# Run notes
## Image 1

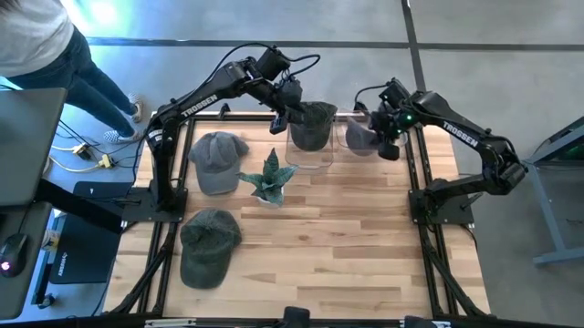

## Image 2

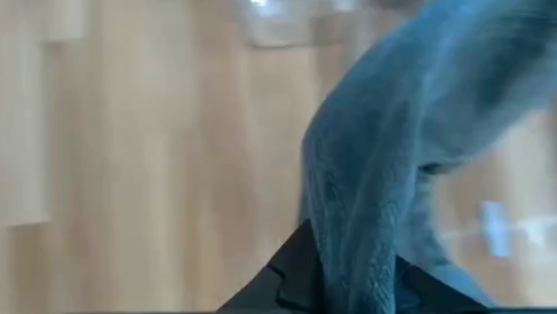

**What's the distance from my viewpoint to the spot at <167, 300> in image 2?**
27.6 cm

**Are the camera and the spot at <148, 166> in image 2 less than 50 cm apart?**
yep

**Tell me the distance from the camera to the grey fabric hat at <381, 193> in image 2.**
6.9 cm

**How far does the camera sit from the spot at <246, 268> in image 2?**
27.2 cm

